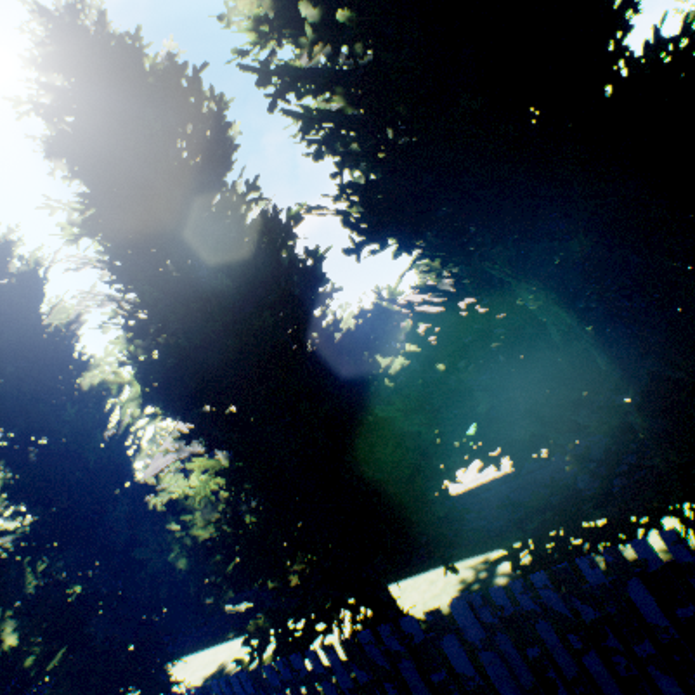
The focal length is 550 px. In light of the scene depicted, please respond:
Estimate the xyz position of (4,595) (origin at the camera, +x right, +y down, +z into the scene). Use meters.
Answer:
(-7.47, 5.31, 12.04)

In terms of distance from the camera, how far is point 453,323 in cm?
464

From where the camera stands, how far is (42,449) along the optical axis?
1096 centimetres

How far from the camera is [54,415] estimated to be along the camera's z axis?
33.0 feet

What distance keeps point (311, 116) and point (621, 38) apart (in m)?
2.82

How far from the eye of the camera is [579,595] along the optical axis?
4.46 meters

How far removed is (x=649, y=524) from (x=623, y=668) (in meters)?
1.79

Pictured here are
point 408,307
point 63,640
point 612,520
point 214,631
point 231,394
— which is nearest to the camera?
point 408,307

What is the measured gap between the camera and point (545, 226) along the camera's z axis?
19.3 feet

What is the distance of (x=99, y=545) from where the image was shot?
9.96 m

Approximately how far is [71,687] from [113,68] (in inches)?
399

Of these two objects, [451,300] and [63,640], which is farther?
[63,640]

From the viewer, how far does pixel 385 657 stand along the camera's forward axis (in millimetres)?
5376

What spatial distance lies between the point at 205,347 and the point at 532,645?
5.24m

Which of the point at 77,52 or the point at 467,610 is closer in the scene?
the point at 467,610

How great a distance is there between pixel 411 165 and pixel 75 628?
9.80 m

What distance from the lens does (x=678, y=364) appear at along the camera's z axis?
4514mm

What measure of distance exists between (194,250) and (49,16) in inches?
229

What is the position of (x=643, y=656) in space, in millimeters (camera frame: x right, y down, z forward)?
(1951, 2025, 4350)

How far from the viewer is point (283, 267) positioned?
26.3 ft

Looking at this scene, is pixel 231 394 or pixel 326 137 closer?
pixel 326 137

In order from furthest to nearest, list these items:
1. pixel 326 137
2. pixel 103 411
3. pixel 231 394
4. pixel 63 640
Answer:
pixel 103 411 → pixel 63 640 → pixel 231 394 → pixel 326 137

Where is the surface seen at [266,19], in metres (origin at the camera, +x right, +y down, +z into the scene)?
(-0.97, -3.95, 6.14)
